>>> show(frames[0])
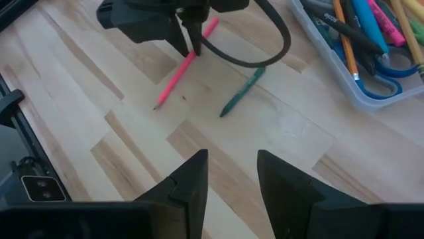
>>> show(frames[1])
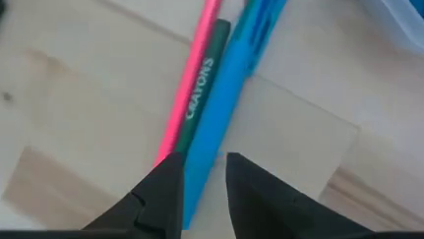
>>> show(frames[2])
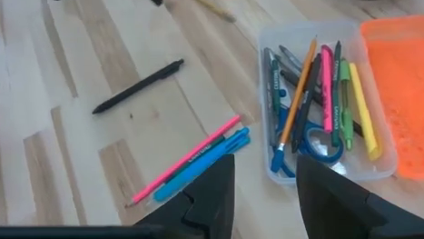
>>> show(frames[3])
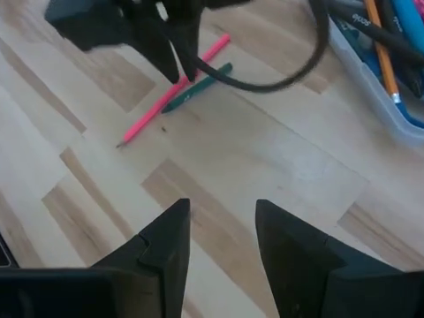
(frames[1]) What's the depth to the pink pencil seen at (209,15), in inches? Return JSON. {"estimate_in": 6.3}
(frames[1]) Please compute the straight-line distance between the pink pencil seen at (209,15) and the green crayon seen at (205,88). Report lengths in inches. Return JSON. {"estimate_in": 1.4}
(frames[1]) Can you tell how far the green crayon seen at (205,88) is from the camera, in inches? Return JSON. {"estimate_in": 6.2}
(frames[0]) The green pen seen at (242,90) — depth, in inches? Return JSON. {"estimate_in": 11.0}
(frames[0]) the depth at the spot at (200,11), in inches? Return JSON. {"estimate_in": 9.9}
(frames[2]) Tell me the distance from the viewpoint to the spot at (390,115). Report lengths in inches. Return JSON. {"estimate_in": 13.3}
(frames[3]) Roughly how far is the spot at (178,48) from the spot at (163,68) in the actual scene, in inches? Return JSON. {"estimate_in": 1.3}
